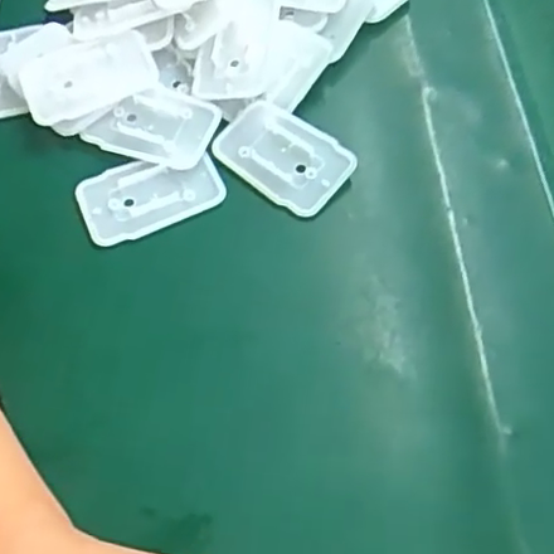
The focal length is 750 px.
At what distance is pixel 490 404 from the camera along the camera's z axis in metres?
0.312

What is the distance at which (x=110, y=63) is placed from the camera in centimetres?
39.8

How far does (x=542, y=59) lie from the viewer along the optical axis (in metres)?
0.438

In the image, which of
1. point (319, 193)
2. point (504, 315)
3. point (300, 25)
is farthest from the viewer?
point (300, 25)

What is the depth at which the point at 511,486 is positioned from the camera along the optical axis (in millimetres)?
298

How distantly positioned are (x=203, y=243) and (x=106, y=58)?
0.120m

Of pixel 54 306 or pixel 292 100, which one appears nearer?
pixel 54 306

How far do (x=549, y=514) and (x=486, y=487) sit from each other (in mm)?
26

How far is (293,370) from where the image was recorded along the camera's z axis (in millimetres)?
329

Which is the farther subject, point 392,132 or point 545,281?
point 392,132

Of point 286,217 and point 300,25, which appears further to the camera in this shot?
point 300,25

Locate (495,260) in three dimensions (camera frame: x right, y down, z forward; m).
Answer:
(0.100, -0.008, 0.346)

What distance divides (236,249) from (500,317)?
124 mm

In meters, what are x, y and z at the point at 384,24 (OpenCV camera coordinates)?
(0.061, -0.144, 0.425)

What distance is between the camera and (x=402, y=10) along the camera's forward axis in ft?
1.408

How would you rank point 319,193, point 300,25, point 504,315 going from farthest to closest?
1. point 300,25
2. point 319,193
3. point 504,315

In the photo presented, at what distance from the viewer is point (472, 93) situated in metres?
0.404

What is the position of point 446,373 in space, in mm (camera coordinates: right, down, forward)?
(71, 41, 321)

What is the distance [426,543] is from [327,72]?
242 mm

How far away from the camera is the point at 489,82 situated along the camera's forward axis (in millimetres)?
405

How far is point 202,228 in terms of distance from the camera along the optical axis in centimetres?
36.7

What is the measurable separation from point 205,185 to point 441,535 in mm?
194

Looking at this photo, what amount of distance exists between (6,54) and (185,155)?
12.6 centimetres
